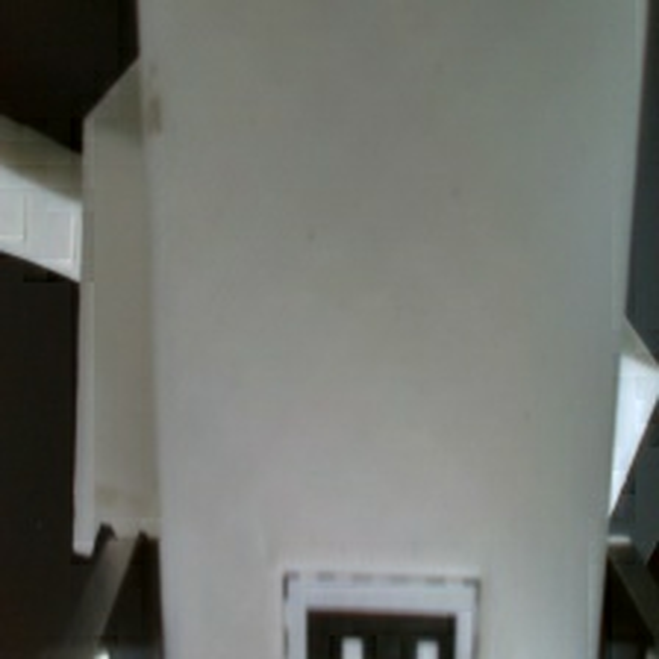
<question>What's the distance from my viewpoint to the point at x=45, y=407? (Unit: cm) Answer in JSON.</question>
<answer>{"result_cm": 24.9}</answer>
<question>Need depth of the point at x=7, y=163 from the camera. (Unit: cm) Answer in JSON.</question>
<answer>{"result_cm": 19.2}</answer>
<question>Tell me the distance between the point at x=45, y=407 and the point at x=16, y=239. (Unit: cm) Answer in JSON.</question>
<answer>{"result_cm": 7.3}</answer>
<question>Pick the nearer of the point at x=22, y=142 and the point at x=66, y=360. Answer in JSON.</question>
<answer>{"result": "point at x=22, y=142"}</answer>
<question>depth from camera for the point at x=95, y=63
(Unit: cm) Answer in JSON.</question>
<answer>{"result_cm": 20.6}</answer>
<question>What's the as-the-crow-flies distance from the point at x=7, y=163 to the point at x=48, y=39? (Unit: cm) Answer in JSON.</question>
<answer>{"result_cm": 3.6}</answer>
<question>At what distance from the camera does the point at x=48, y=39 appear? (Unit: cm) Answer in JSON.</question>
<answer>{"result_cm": 20.3}</answer>
